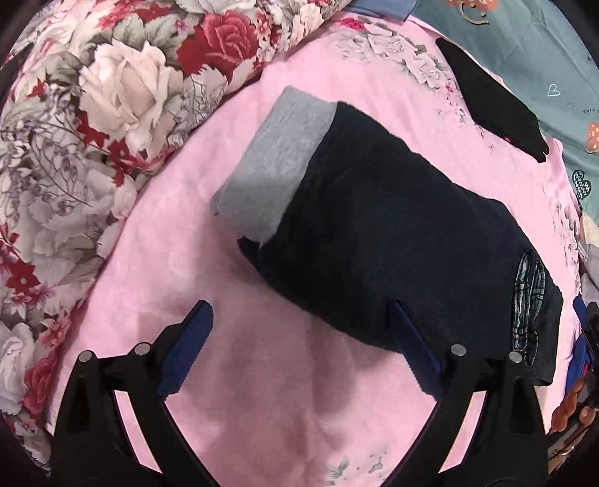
Operator: Say the depth of pixel (249, 198). Measure in cm.
Robot: 11.4 centimetres
Operator: Work out how far pixel (307, 435) is from the folded dark pants near (393, 240). Measure in cm. Don't guess: give 'skip' if it isn't shown.
Robot: 12.9 centimetres
Operator: From this vantage point, how far off is pixel (221, 111) in cm?
Robot: 16.5 centimetres
